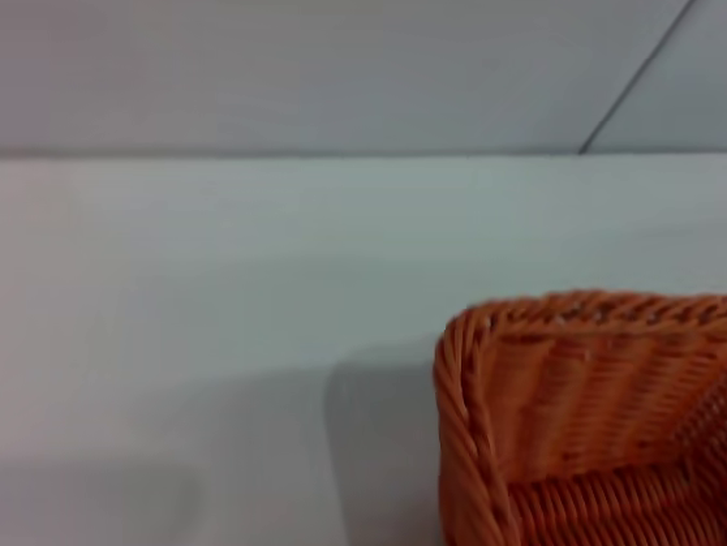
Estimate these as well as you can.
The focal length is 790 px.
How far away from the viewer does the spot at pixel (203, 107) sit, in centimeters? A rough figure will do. 42
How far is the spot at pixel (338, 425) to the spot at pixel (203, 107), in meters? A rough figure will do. 0.18
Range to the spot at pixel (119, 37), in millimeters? 372
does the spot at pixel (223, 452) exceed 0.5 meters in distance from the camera No.
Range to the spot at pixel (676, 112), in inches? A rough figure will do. 21
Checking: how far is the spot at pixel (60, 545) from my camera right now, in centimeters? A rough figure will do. 32
